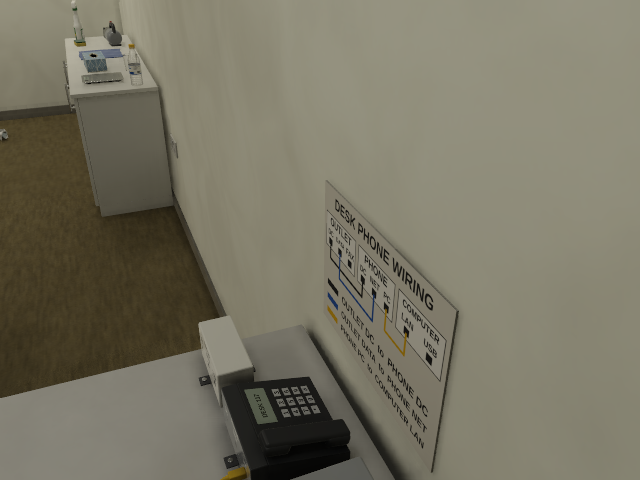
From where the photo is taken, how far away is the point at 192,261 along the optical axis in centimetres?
294.5

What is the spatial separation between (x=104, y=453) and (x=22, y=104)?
15.405 feet

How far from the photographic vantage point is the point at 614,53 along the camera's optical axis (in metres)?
0.432

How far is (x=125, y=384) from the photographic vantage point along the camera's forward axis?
3.747 feet

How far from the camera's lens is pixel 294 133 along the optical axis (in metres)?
1.162

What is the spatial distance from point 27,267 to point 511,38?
289.5cm

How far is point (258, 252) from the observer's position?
165.8 centimetres

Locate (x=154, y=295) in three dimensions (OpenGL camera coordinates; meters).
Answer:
(-0.778, -0.261, -2.684)

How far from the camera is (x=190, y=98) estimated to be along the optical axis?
227.9 cm

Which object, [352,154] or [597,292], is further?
[352,154]

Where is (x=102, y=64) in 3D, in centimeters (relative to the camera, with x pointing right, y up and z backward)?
(-129.0, 104.1, -338.6)

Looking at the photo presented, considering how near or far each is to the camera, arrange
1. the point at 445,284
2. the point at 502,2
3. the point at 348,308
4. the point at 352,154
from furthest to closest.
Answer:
the point at 348,308 > the point at 352,154 > the point at 445,284 > the point at 502,2

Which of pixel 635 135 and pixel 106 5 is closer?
pixel 635 135

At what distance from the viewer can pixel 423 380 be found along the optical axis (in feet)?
2.680

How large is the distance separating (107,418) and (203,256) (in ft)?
5.683

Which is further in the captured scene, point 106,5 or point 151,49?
point 106,5

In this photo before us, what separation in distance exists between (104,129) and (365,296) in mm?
2608

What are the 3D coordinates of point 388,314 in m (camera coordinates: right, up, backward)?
(0.106, -0.116, -0.887)

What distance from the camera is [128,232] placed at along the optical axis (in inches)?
126.11

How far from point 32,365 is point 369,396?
1752 mm

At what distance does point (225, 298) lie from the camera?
93.59 inches

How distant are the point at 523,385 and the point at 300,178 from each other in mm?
686

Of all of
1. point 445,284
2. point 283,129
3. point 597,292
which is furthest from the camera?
point 283,129
